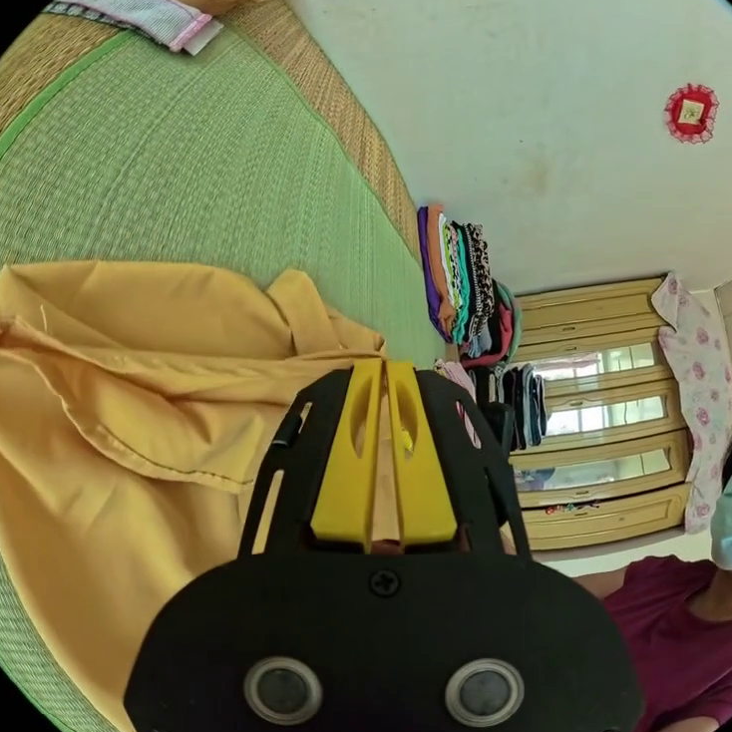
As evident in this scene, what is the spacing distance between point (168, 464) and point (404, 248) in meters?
0.867

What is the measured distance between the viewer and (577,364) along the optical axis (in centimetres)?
179.9

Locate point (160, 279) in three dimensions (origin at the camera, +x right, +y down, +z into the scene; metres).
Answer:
(-0.153, -0.063, 0.171)

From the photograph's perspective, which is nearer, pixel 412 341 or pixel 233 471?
pixel 233 471

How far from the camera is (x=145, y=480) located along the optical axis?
14.0 cm

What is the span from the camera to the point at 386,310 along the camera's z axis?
0.645 meters

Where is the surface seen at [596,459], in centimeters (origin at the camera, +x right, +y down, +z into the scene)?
(177.4, 72.1, 164.3)

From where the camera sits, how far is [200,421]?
0.180 meters

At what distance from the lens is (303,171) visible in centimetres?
38.5

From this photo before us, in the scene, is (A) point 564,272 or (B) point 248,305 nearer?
(B) point 248,305

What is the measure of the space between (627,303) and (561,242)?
0.997 meters

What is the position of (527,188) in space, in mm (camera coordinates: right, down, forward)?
(692, -782, 962)

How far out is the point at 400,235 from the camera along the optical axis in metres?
0.841

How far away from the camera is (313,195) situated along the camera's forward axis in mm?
405

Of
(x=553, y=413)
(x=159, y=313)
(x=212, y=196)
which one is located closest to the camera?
(x=159, y=313)

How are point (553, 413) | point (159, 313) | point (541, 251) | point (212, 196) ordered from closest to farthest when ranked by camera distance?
1. point (159, 313)
2. point (212, 196)
3. point (541, 251)
4. point (553, 413)

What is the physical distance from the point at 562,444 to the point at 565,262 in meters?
1.353

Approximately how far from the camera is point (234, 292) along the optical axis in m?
0.224

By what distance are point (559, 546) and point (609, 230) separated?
2.328m

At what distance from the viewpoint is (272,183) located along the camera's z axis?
321 mm

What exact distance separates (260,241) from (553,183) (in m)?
1.282

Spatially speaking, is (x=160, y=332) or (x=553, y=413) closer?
(x=160, y=332)

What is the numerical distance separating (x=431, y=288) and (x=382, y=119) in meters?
0.642
